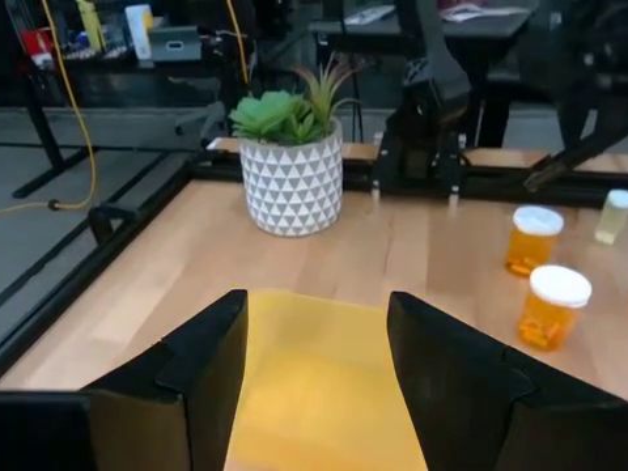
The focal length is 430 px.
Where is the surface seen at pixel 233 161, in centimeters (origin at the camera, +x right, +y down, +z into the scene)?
(-13.9, -12.7, 72.0)

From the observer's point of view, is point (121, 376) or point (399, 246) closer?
point (121, 376)

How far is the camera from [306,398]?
0.357 metres

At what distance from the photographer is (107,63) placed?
184.0 cm

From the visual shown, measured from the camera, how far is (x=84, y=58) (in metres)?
1.869

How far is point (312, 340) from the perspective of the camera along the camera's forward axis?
383mm

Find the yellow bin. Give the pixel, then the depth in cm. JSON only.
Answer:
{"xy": [310, 380], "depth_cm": 37.1}

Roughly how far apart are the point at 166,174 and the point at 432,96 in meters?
2.244

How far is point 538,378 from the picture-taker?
0.064 m

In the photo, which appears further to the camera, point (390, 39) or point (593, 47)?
point (390, 39)

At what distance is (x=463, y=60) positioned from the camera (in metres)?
0.898

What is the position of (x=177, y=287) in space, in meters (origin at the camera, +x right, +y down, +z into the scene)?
(-0.159, 0.060, 0.480)

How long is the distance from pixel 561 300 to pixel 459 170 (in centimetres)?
28.9

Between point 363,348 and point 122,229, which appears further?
point 122,229

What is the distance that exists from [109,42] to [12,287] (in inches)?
50.25

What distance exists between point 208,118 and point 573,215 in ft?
9.632

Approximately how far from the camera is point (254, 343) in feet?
1.218

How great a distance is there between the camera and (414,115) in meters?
0.567
